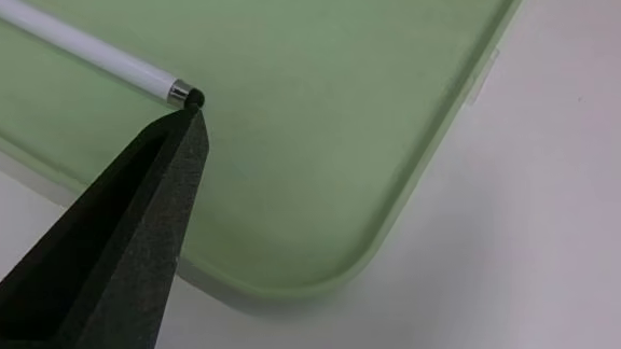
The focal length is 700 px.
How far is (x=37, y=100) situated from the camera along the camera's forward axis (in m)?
0.249

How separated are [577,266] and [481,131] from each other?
6.1 cm

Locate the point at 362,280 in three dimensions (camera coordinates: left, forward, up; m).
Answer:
(-0.018, 0.234, -0.035)

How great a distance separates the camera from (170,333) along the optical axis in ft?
0.732

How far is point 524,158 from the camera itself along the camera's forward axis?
0.257 meters

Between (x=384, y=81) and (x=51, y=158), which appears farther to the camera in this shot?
(x=384, y=81)

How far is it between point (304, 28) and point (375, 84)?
3.5 centimetres

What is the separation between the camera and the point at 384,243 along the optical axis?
0.240 meters

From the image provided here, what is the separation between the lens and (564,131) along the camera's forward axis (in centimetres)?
26.4

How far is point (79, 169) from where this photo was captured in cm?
24.0

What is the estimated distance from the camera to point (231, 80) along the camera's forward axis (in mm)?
258

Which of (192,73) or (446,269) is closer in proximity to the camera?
(446,269)

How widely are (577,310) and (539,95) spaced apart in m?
0.087

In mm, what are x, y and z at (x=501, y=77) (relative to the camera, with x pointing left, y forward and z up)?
(-77, 271, 39)

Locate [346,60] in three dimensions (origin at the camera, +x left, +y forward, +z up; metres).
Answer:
(-0.014, 0.266, 0.043)

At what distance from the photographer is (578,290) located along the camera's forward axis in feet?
0.783

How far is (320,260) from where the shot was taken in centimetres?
23.5

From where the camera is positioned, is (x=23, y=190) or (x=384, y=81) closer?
(x=23, y=190)

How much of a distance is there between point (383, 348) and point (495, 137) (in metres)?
0.091

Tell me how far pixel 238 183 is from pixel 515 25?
0.134 m

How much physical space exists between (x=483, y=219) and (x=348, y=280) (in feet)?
0.183
